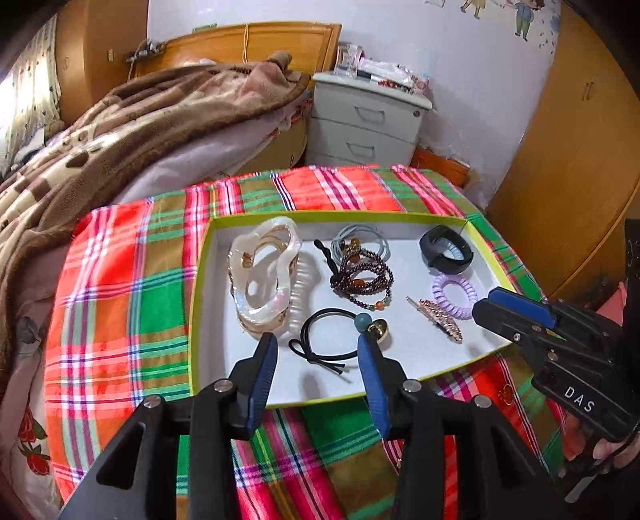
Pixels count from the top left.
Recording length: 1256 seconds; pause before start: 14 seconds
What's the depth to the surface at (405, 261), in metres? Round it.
0.23 metres
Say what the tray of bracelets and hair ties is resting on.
A plaid cloth
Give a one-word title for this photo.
Accessories
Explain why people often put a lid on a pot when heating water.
A lid keeps heat in, so the water boils sooner.
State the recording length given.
1256 seconds
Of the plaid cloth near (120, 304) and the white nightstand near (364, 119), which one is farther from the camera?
The white nightstand
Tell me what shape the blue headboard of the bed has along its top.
It's wooden brown, not blue; gently curved.
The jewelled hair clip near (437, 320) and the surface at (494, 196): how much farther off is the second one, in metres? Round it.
0.90 metres
